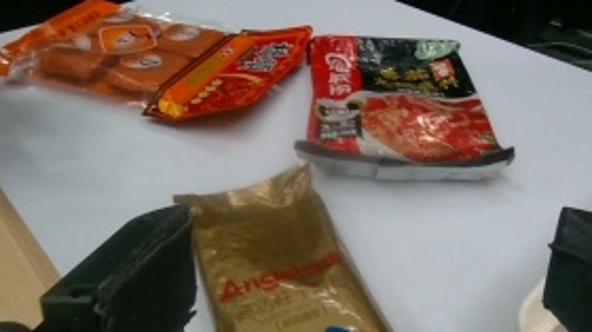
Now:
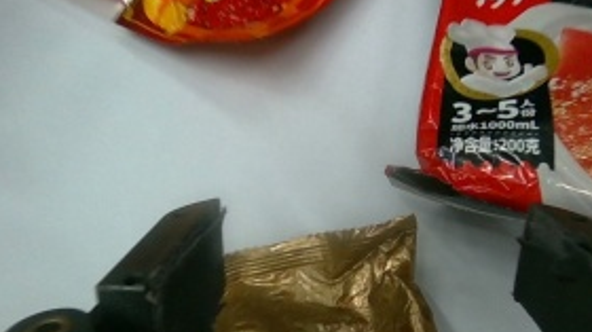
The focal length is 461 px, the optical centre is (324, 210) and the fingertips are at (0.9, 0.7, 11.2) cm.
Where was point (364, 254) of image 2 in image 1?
[288, 184]
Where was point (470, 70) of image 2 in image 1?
[328, 114]
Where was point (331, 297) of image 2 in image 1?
[275, 204]
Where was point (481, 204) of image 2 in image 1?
[335, 154]
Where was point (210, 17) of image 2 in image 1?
[196, 109]
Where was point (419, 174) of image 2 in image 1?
[309, 143]
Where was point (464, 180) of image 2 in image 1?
[327, 145]
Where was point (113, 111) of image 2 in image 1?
[144, 155]
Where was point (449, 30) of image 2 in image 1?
[317, 101]
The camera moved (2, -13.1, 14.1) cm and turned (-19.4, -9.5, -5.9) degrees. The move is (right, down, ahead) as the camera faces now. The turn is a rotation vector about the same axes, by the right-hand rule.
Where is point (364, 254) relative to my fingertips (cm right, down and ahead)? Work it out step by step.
Same point in image 1: (288, 184)
Lens distortion: small
With the camera's turn undone = (288, 184) rotated by (19.4, 9.5, 5.9) degrees = (377, 18)
Shift in y = 18 - 254 = -236 px
Pixels from centre = 18 - 210 = -192 px
Depth = (focal length * move down - pixels from centre * move ahead) / shift = (461 * (-13.1) - (-192) * 14.1) / (-236) = (-6039.1 - (-2707.2)) / (-236) = -3331.9 / (-236) = 14.1 cm
Right of the camera = (x - centre x) * depth / focal length = (364 - 324) * 14.1 / 461 = 1.2 cm
Down from the camera = (y - centre y) * depth / focal length = (254 - 210) * 14.1 / 461 = 1.3 cm
From the fingertips = (right, down, depth) - fingertips = (1.2, 1.3, 14.1) - (0.9, 0.7, 11.2) = (0.3, 0.6, 2.9) cm
Would the fingertips close on that exact spot? no
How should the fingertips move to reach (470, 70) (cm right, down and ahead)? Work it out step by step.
Same point in image 1: (328, 114)
Lens distortion: small
With the camera's turn undone = (328, 114) rotated by (19.4, 9.5, 5.9) degrees = (433, -67)
Shift in y = -67 - 70 = -137 px
Pixels from centre = -67 - 210 = -277 px
Depth = (focal length * move down - pixels from centre * move ahead) / shift = (461 * (-13.1) - (-277) * 14.1) / (-137) = (-6039.1 - (-3905.7)) / (-137) = -2133.4 / (-137) = 15.6 cm
Right of the camera = (x - centre x) * depth / focal length = (470 - 324) * 15.6 / 461 = 4.9 cm
Down from the camera = (y - centre y) * depth / focal length = (70 - 210) * 15.6 / 461 = -4.7 cm
From the fingertips = (right, down, depth) - fingertips = (4.9, -4.7, 15.6) - (0.9, 0.7, 11.2) = (4.0, -5.4, 4.4) cm
Would the fingertips close on that exact spot? no
